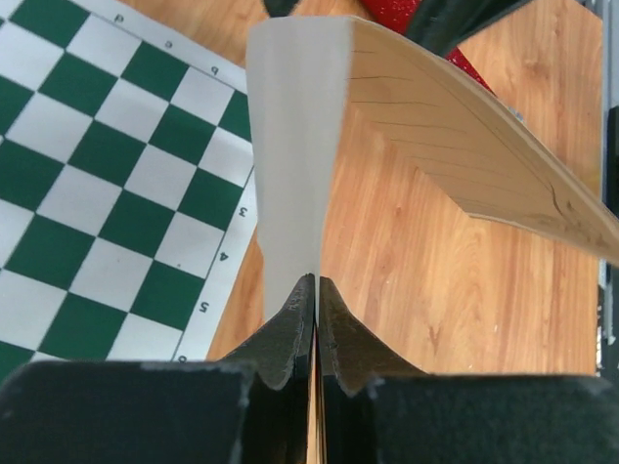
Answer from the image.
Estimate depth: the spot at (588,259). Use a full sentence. In this image, the depth of the spot at (588,259) is roughly 45.4 cm.
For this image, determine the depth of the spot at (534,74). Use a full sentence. In camera coordinates, the spot at (534,74) has a depth of 49.6 cm.
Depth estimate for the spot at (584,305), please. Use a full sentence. Measured from the camera, the spot at (584,305) is 43.6 cm away.
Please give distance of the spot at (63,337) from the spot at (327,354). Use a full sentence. The direct distance between the spot at (63,337) and the spot at (327,354) works out to 23.0 cm.
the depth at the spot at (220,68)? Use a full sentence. From the lens, the spot at (220,68) is about 33.4 cm away.
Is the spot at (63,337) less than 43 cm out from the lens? Yes.
